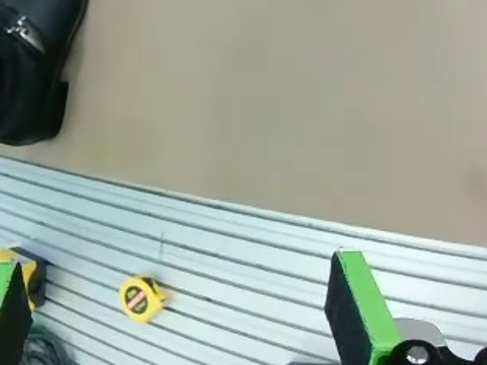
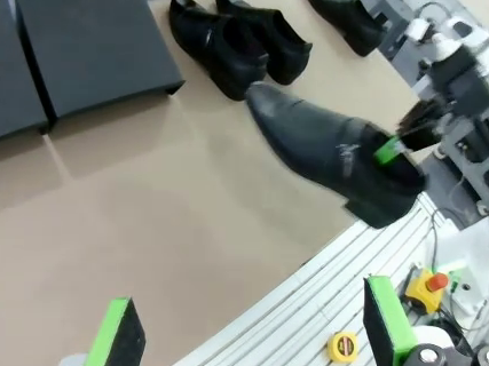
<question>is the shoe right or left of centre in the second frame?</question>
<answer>right</answer>
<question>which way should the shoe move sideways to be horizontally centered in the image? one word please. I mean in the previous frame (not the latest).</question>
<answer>right</answer>
